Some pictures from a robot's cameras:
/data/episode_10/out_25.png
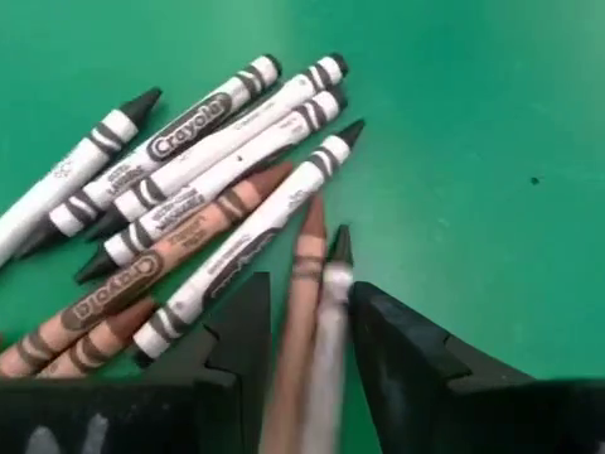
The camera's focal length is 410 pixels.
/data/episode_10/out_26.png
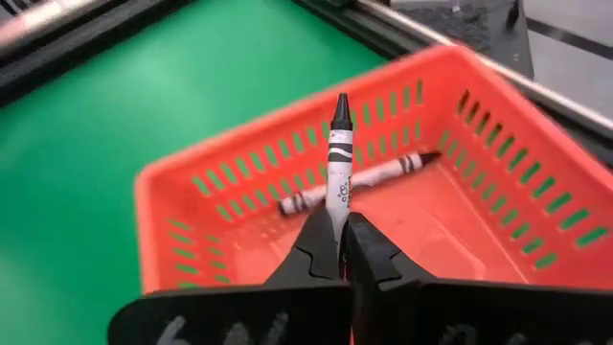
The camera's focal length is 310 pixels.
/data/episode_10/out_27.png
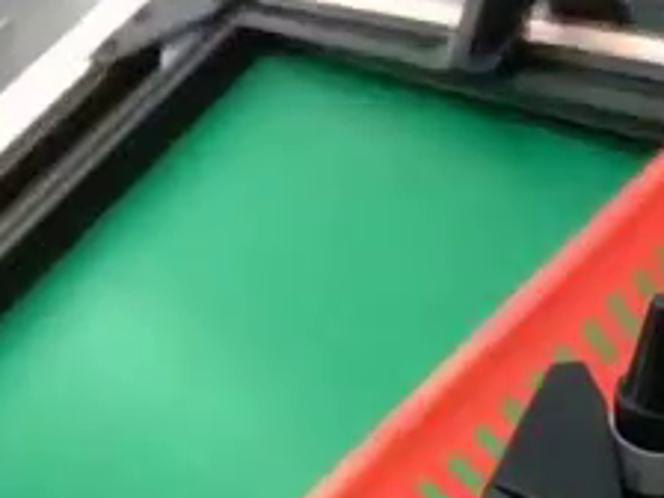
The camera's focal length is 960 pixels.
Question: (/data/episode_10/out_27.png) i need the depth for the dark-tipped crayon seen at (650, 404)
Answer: 8.7 centimetres

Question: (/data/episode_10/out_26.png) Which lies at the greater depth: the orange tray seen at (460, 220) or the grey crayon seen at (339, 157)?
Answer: the orange tray

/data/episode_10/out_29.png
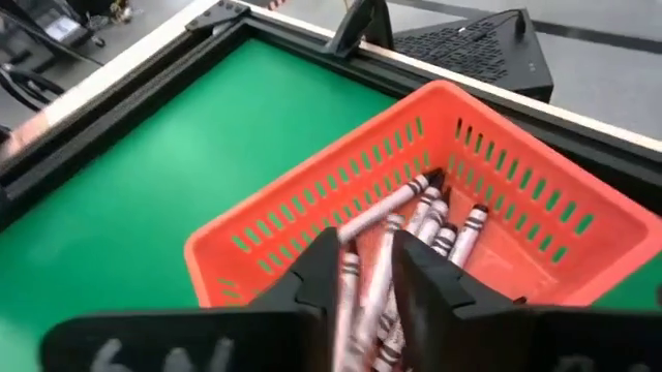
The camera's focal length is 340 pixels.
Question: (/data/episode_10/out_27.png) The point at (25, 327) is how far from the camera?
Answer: 37.7 centimetres

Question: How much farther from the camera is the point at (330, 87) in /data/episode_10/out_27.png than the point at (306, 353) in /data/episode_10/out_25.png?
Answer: 26.5 centimetres

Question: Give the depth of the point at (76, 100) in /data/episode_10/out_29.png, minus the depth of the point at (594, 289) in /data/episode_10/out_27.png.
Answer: 20.3 centimetres

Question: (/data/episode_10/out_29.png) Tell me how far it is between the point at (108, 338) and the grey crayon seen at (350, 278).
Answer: 14.8 centimetres

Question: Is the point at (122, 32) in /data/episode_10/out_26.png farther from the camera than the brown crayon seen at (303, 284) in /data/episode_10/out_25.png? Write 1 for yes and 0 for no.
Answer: 1

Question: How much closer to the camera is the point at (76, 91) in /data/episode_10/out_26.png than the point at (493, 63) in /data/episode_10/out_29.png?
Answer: 34.5 centimetres

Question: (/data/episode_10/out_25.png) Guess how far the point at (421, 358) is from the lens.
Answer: 6.6 centimetres

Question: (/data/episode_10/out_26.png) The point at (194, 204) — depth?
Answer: 15.7 centimetres

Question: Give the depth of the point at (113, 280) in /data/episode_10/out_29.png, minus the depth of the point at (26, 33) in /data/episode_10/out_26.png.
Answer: -7.1 centimetres

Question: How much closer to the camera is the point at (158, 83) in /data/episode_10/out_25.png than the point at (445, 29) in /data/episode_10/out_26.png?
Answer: 48.8 centimetres

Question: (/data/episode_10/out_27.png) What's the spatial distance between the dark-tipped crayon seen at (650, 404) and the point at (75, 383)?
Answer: 27.5 centimetres

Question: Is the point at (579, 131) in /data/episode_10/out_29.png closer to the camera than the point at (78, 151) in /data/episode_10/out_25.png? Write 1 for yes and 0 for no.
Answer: 0

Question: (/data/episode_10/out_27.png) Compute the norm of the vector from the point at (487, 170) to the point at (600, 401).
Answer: 20.3 centimetres

